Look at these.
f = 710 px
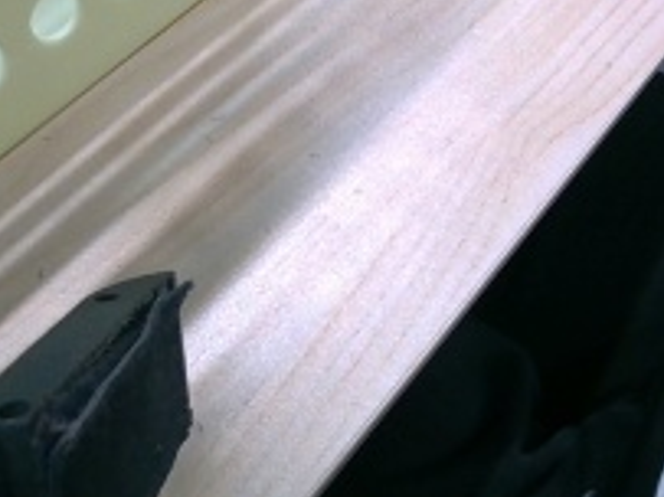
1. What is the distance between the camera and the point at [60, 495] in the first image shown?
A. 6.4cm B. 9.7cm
A. 6.4cm
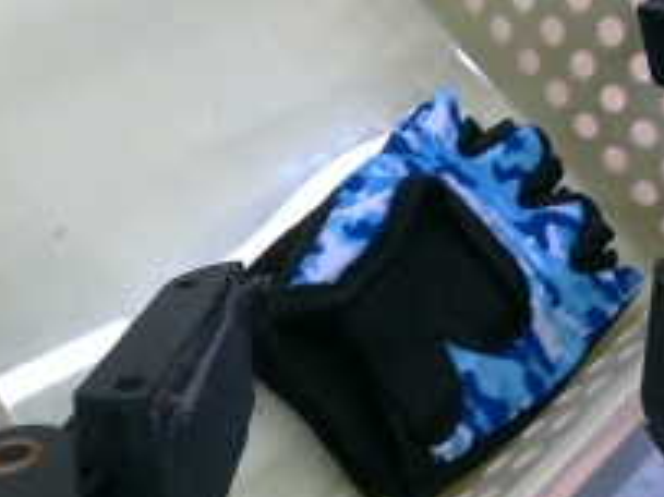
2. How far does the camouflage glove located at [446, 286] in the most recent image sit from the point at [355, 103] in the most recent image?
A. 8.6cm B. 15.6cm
A. 8.6cm
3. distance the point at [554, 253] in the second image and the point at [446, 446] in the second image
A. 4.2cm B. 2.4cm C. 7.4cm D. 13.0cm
C. 7.4cm
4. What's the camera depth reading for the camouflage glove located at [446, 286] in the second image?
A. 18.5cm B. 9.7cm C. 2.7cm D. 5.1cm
A. 18.5cm
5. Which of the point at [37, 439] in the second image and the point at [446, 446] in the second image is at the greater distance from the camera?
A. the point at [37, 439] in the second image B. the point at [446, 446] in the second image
B. the point at [446, 446] in the second image
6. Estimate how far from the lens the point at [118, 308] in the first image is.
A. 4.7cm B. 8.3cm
B. 8.3cm
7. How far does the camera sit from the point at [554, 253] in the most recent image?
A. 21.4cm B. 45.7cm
A. 21.4cm
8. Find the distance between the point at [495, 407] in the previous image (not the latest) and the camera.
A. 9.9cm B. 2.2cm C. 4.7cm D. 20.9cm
D. 20.9cm
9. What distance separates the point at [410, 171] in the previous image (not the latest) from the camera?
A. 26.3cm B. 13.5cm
B. 13.5cm
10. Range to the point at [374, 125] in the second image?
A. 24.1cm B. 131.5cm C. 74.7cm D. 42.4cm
A. 24.1cm
